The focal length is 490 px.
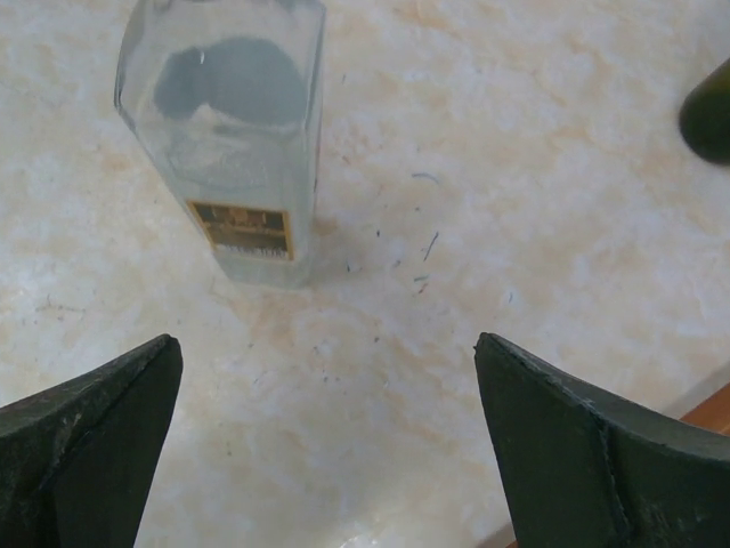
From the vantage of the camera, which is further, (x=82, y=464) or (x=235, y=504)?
(x=235, y=504)

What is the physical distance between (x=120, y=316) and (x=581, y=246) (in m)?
0.329

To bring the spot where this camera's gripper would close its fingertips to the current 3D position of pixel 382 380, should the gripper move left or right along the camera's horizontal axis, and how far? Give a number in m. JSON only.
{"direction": "right", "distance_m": 0.022}

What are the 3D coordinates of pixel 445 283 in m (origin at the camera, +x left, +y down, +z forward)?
(-0.056, 0.007, 0.350)

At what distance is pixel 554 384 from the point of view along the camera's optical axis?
0.338 ft

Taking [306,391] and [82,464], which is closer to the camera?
[82,464]

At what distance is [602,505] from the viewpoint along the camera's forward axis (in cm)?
8.1

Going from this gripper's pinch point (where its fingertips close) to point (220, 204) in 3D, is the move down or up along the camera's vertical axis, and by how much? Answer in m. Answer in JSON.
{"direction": "up", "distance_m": 0.051}

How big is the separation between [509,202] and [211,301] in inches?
8.95

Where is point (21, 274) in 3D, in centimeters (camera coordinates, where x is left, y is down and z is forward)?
(23.3, 0.0, 32.1)

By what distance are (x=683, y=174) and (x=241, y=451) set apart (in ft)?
1.277

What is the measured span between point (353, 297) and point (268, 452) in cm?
11.5

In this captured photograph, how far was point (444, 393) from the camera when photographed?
1.077 ft

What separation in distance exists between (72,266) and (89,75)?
6.04 inches

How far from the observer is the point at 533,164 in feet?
1.262

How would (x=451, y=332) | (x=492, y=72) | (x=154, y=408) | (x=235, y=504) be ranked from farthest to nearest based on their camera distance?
(x=492, y=72)
(x=451, y=332)
(x=235, y=504)
(x=154, y=408)

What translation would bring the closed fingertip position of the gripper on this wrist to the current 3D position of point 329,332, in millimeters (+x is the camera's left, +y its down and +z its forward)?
(13, 18, 183)

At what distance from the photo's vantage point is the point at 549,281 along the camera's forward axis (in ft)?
1.176

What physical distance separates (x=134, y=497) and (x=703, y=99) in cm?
45.4

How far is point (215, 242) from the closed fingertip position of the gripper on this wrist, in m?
0.135

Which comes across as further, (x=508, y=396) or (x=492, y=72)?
(x=492, y=72)

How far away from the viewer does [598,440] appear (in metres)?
0.082

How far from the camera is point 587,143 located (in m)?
0.395

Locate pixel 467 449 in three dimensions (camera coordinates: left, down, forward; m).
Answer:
(-0.065, 0.113, 0.320)

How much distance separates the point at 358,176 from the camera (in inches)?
14.43

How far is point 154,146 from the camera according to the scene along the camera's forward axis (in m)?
0.167

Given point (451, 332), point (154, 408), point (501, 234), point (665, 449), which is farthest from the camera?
point (501, 234)
